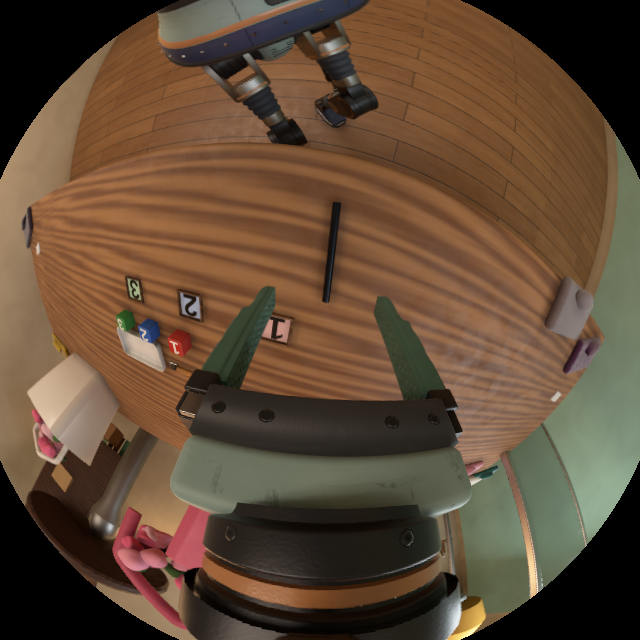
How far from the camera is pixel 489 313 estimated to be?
313 mm

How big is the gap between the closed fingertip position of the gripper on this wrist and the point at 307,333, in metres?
0.205

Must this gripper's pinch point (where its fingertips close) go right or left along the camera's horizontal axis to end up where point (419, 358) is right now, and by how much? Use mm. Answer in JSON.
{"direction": "right", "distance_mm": 46}

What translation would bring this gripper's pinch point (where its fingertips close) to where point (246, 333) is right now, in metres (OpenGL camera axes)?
(-0.043, -0.023, 0.062)

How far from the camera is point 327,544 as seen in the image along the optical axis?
0.064ft

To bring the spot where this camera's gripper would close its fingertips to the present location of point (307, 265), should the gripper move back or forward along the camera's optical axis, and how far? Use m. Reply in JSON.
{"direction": "forward", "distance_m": 0.139}

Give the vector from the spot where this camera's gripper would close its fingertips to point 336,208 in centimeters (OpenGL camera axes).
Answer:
(1.7, 13.2, -8.4)

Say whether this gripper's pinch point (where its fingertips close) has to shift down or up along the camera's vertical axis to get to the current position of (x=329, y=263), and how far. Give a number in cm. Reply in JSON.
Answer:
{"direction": "up", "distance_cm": 6.4}

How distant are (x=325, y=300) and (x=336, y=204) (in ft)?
0.467

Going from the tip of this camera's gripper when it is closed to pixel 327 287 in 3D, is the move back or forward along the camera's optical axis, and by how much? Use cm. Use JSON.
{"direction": "forward", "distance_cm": 14.2}

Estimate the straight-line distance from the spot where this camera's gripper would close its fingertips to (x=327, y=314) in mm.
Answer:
178

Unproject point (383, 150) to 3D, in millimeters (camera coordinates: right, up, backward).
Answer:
(327, 874, -805)

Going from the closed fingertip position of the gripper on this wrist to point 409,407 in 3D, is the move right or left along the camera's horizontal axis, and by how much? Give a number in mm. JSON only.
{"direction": "right", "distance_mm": 24}

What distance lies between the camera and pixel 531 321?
0.307 metres

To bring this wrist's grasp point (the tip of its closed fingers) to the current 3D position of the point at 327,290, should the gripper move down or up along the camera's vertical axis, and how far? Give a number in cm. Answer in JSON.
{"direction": "up", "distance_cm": 2.8}

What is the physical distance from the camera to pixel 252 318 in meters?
0.119

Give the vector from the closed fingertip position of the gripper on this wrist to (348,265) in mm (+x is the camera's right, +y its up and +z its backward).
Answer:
(37, 64, -134)

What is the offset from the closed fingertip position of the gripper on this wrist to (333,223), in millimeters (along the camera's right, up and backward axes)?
(13, 114, -95)
